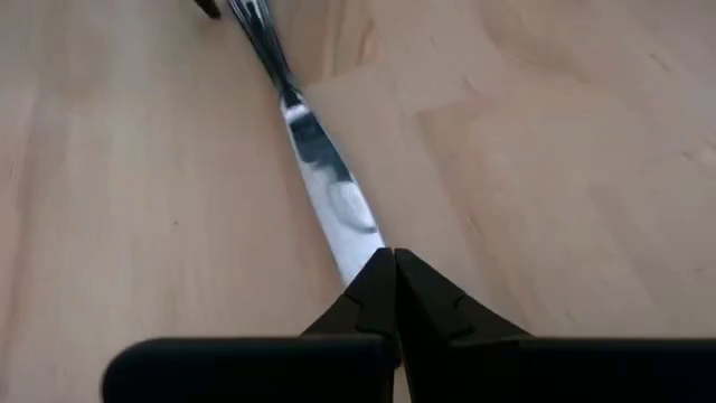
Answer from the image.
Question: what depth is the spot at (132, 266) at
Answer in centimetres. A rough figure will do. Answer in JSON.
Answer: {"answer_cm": 15}

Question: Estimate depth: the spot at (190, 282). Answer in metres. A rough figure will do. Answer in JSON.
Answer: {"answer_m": 0.14}

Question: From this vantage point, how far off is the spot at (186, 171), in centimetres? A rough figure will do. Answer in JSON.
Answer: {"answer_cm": 16}

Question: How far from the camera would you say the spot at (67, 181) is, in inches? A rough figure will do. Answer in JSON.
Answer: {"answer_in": 7}

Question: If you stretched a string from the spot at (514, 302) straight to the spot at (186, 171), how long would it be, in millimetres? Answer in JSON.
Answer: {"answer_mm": 145}

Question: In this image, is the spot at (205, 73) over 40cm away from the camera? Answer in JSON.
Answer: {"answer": false}

